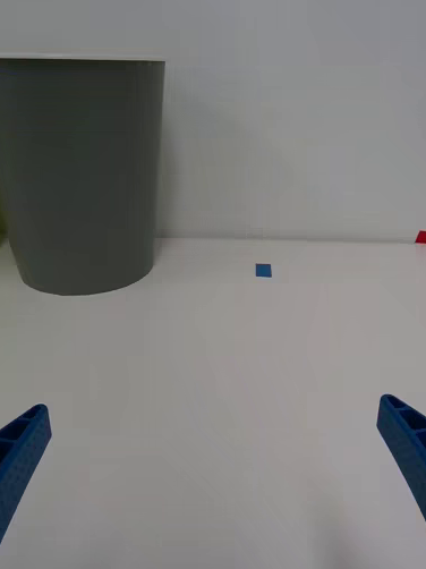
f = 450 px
> Locate the gray bin and estimate the distance from the camera (cm). If it isn't there, say "missing".
x=75, y=170, 40.9 cm
> The spot at pixel x=417, y=519 is how far from the camera, in cm?
24.5 cm
> quick check: the spot at pixel x=19, y=388 or the spot at pixel x=397, y=173 closer to cam?
the spot at pixel x=19, y=388
